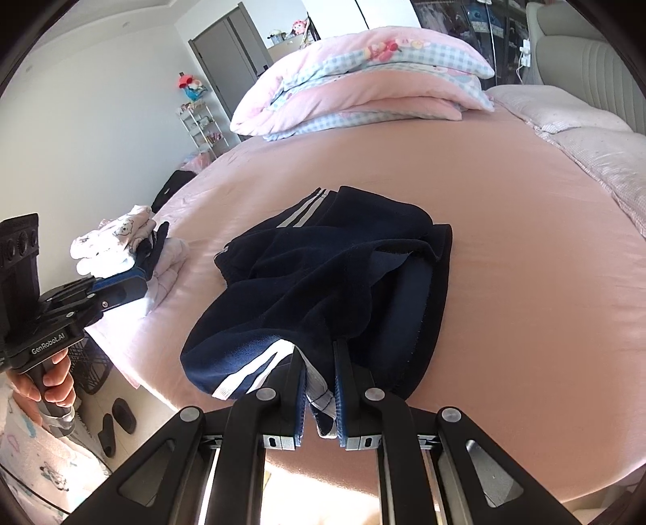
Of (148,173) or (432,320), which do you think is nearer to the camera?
(432,320)

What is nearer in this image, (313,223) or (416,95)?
(313,223)

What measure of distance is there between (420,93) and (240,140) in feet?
8.760

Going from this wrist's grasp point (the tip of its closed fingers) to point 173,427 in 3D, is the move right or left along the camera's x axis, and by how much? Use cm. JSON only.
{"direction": "left", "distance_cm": 4.7}

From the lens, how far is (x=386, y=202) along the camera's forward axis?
247mm

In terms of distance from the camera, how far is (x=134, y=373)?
282 mm

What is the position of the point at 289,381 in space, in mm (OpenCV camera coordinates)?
(-12, 37, 86)

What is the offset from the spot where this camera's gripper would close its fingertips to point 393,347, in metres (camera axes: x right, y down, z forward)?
(0.047, 0.009, 0.032)

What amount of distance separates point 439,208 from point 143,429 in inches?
51.61

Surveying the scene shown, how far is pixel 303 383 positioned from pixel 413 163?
0.439 m

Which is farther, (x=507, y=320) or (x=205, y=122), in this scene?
(x=205, y=122)

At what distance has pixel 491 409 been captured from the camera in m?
0.122

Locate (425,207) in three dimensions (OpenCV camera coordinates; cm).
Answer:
(13.5, -9.5, 29.7)

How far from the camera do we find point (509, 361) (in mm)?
138

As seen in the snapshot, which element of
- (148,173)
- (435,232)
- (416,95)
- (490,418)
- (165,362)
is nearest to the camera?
(490,418)

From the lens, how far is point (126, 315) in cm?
37.5

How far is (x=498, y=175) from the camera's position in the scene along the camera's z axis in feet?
0.962

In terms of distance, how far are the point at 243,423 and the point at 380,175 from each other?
1.401 ft

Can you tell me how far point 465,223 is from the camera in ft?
0.825

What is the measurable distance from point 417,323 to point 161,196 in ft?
7.935

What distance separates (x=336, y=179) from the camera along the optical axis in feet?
1.475

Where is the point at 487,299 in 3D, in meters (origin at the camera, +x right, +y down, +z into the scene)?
(0.142, 0.017, 0.180)

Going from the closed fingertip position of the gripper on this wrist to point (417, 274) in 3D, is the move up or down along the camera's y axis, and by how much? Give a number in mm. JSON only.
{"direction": "up", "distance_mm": 42}

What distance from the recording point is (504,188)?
0.269 m

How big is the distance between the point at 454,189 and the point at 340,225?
0.608 ft

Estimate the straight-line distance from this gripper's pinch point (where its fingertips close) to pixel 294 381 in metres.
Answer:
0.045

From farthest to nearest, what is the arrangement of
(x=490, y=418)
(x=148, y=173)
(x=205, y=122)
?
(x=205, y=122) → (x=148, y=173) → (x=490, y=418)
